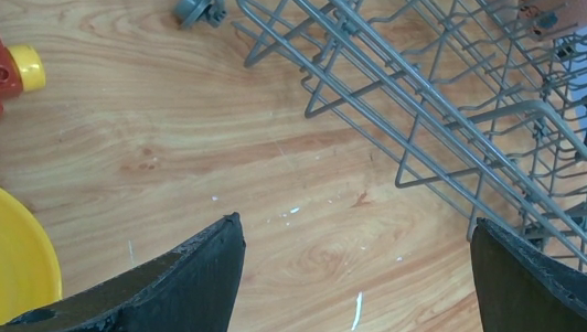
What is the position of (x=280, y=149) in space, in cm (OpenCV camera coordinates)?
(-0.9, -1.4, 40.9)

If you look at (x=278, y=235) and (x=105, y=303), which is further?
(x=278, y=235)

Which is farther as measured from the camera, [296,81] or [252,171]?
[296,81]

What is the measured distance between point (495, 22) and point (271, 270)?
453 millimetres

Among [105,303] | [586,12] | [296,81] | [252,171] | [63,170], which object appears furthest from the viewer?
[586,12]

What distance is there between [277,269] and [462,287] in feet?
0.755

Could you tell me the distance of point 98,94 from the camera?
0.341 meters

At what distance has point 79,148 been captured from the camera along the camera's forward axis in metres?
0.328

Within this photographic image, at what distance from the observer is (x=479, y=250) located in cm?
13.1

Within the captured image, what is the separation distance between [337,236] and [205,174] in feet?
0.422

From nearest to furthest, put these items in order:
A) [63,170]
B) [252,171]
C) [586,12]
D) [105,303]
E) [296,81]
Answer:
[105,303], [63,170], [252,171], [296,81], [586,12]

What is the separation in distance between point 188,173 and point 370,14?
26.4 cm

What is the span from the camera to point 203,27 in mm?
394

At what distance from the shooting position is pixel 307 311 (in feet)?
1.282

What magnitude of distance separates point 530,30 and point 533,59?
0.057m

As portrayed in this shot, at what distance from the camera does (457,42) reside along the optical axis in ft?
1.856

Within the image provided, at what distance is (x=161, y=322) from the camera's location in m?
0.089

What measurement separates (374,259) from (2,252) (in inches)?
11.55

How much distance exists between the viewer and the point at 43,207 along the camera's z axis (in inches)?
12.21

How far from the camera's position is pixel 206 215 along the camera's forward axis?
1.191 ft

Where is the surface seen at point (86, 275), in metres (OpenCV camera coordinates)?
(-0.126, 0.068, 0.314)

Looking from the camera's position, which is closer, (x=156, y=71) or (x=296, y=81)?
(x=156, y=71)

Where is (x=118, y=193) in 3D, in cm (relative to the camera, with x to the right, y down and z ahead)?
(-11.4, 1.8, 33.4)
